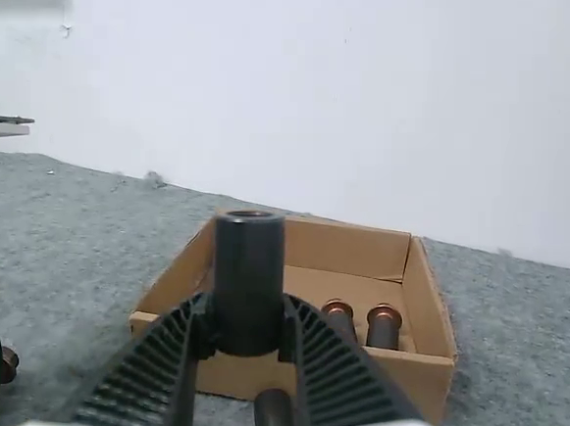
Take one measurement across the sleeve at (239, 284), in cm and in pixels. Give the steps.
Actual size ≈ 1.8 cm
Opposite edges: (213, 284), (283, 284)
Apparent size = 283 − 213 = 70 px
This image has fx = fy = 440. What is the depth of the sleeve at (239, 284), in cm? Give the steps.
Depth = focal length × actual size / apparent size = 440 × 1.8 / 70 = 11.3 cm
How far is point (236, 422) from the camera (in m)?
0.209
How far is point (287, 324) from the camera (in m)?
0.111
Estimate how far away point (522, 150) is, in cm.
39.8
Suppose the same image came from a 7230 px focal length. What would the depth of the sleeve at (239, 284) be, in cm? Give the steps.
Depth = focal length × actual size / apparent size = 7230 × 1.8 / 70 = 185.9 cm
